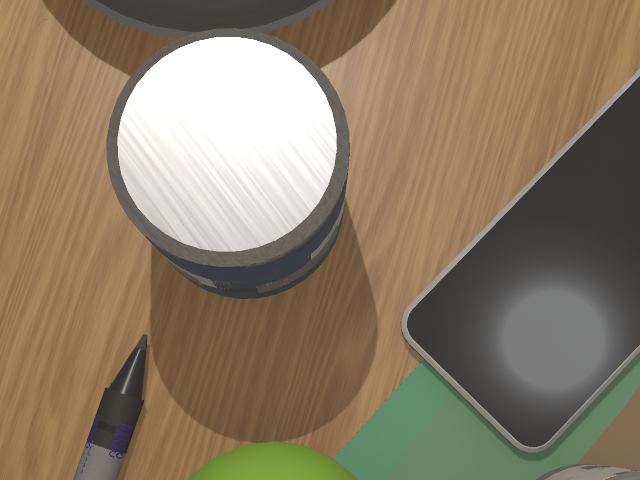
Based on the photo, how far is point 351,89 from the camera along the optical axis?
1.642ft

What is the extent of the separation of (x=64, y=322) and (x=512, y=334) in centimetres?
16.9

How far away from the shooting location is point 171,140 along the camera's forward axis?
0.39 metres

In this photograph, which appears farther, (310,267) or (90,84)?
(90,84)

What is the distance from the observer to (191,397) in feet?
1.59

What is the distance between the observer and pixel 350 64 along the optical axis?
50.2cm

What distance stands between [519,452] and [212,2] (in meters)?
0.21

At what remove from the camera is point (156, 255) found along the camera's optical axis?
491 millimetres

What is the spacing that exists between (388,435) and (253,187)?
0.457 ft

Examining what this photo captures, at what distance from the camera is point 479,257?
481mm

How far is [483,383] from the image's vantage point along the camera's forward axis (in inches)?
18.68

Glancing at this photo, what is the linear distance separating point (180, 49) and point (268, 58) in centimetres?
2.7

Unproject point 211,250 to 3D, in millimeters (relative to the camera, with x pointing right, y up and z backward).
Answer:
(-32, -3, -381)

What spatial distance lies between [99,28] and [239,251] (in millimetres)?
163

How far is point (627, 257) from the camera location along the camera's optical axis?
1.578ft

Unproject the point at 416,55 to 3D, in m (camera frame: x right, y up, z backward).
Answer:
(0.038, 0.072, -0.502)

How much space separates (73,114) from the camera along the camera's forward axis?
19.65 inches

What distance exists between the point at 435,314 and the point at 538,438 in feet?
0.19

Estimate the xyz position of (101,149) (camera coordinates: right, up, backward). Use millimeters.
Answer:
(-85, 35, -497)

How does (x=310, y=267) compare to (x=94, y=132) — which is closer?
(x=310, y=267)
